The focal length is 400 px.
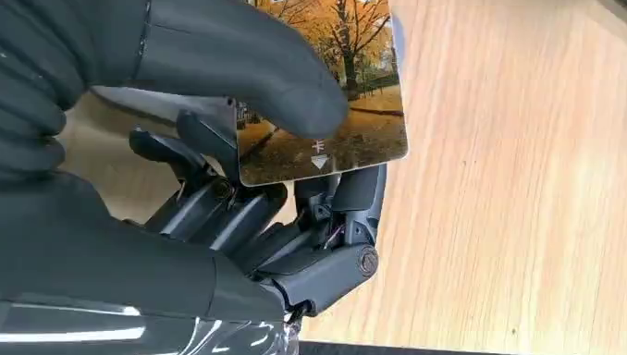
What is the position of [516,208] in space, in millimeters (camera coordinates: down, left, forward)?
(21, -139, 265)

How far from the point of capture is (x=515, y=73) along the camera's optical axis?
0.260 m

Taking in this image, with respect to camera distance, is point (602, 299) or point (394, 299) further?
point (602, 299)

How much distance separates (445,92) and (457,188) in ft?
0.191

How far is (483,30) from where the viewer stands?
245mm

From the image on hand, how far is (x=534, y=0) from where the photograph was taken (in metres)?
0.265

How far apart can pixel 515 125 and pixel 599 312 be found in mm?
183

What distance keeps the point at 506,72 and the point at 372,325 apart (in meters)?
0.183

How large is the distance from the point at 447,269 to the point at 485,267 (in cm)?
3.4

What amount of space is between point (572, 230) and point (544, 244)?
0.036 m

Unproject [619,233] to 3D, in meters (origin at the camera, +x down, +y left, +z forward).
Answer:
(0.048, -0.260, 0.321)

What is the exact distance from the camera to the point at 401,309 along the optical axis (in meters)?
0.225

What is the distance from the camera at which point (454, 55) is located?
0.235 m

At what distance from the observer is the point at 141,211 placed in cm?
17.2

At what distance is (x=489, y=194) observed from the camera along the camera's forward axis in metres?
0.253

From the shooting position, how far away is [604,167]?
1.014 feet

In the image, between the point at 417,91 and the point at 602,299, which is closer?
the point at 417,91

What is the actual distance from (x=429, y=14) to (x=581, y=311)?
0.846 ft

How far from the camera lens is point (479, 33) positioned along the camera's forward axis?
24.4 centimetres

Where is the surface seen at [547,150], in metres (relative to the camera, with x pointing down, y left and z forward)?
(-0.020, -0.170, 0.278)
